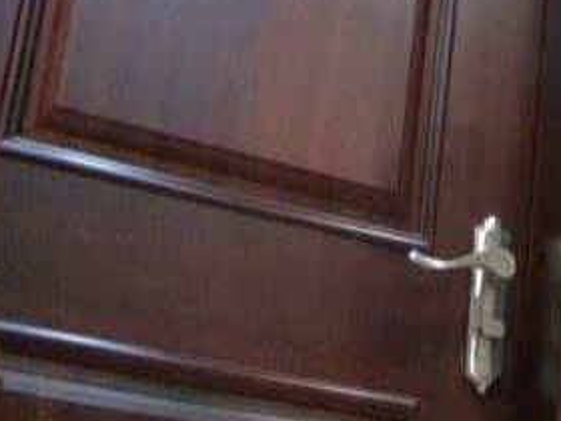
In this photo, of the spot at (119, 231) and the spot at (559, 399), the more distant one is the spot at (119, 231).
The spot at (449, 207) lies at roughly 28in from the camera.
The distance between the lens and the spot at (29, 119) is 27in.
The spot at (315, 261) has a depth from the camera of 27in.
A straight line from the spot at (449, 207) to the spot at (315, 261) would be 6in long.
